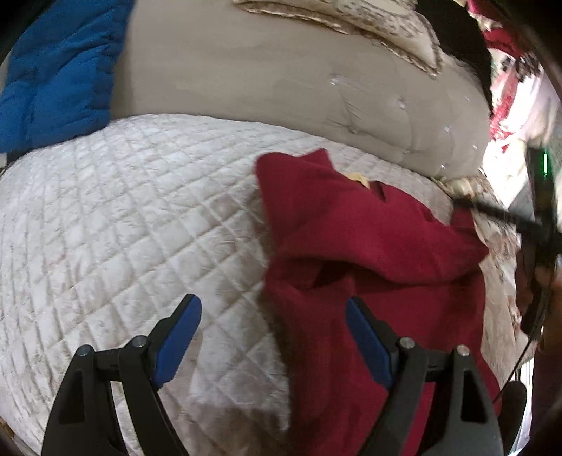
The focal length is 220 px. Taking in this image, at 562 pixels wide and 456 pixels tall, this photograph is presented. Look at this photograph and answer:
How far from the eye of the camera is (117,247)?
160 millimetres

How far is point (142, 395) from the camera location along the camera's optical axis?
1.68 inches

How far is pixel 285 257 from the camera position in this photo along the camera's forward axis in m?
0.159

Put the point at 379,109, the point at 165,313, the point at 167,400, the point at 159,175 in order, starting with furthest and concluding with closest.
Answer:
the point at 379,109 → the point at 159,175 → the point at 165,313 → the point at 167,400

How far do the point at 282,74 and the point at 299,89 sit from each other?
0.042m

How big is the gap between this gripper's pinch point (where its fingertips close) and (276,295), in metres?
0.029

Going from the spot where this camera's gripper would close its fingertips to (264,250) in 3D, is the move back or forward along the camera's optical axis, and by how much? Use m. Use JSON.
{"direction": "forward", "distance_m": 0.068}

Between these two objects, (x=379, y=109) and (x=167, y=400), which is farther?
(x=379, y=109)

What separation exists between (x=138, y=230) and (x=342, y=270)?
0.626 ft

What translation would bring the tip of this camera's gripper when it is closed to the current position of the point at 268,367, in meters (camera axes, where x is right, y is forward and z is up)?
(-0.003, 0.004, -0.058)

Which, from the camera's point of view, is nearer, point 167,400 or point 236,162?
point 167,400

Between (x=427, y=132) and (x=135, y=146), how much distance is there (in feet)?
1.905

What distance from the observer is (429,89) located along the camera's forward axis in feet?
0.879

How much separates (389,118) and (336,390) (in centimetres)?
46.6

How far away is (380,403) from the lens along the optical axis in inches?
4.66

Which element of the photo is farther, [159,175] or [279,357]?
[159,175]

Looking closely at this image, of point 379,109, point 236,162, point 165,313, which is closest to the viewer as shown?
point 165,313

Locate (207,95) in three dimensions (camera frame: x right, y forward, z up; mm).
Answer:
(-126, 336, 280)

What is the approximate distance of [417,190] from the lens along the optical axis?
369mm

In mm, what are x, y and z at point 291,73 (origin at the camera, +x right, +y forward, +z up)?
(34, 305, 303)

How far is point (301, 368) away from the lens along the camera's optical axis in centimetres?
13.2

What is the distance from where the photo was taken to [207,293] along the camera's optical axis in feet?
0.528

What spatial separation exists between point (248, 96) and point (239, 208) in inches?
10.45

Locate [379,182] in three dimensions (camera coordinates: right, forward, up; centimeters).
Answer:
(17.3, 31.1, 9.2)

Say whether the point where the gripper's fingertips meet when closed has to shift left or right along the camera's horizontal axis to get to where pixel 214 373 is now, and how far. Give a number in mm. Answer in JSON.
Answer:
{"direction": "left", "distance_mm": 39}

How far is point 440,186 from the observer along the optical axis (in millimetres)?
447

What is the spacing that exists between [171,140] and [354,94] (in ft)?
1.109
